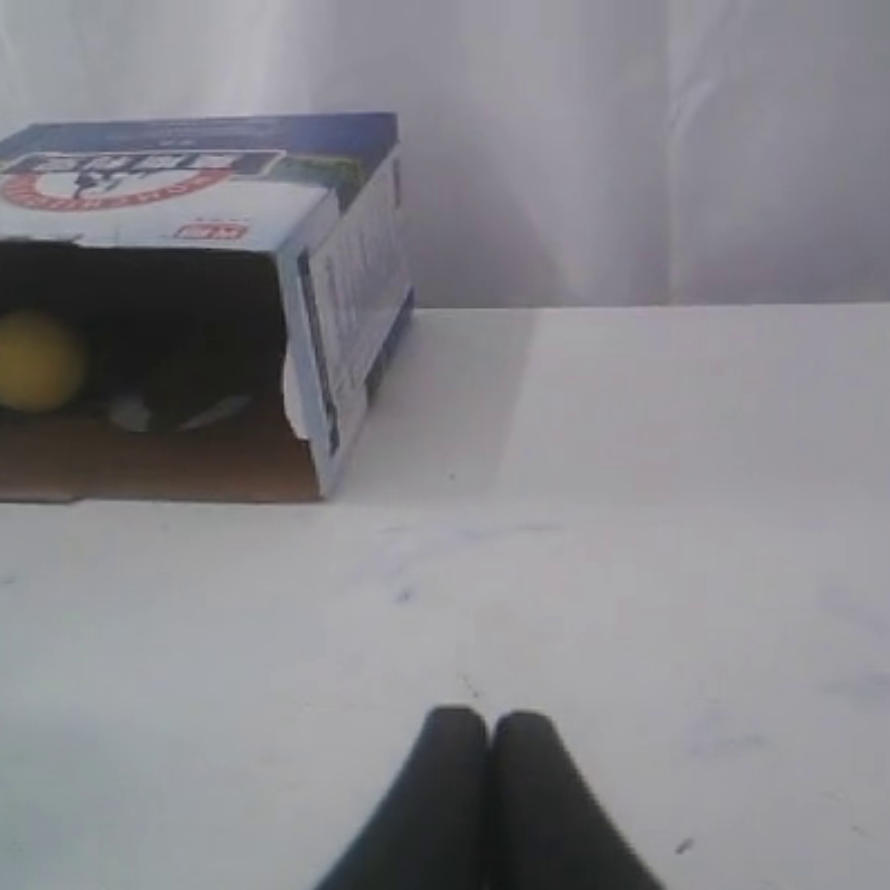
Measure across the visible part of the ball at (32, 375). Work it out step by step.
Physical span ≈ 5.7 cm
Opposite edges: (32, 311), (32, 412)
Apparent span = 412 − 311 = 101 px
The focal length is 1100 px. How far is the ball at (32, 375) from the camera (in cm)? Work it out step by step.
Distance = focal length × physical span / apparent span = 1100 × 5.7 / 101 = 62.1 cm
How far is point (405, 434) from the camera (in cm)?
60.1
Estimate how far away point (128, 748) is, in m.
0.418
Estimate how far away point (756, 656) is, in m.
0.436
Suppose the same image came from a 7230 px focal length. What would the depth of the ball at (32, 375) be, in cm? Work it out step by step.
Distance = focal length × physical span / apparent span = 7230 × 5.7 / 101 = 408.0 cm
